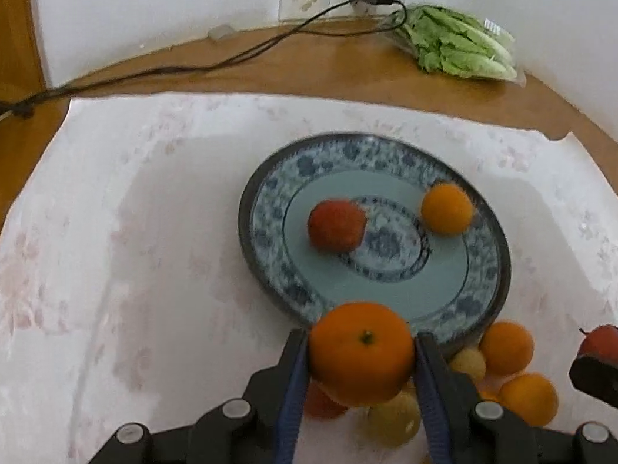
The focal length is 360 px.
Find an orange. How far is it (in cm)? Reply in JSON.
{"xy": [358, 346], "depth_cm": 10.5}
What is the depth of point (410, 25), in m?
0.434
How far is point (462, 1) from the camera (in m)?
0.614
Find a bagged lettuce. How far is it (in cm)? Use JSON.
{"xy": [447, 40], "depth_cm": 43.9}
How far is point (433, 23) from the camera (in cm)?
45.2
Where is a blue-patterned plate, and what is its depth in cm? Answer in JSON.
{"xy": [450, 285], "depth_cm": 22.1}
